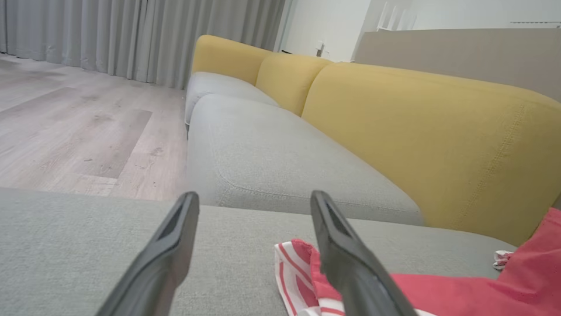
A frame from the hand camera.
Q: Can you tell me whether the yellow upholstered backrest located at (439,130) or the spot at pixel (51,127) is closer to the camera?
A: Pretty sure it's the yellow upholstered backrest located at (439,130).
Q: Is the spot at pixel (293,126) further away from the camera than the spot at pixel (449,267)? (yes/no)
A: Yes
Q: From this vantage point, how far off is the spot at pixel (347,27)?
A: I'd say 2.01 m.
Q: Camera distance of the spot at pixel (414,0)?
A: 1.83 m or so.
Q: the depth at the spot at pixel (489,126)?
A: 0.71 m.
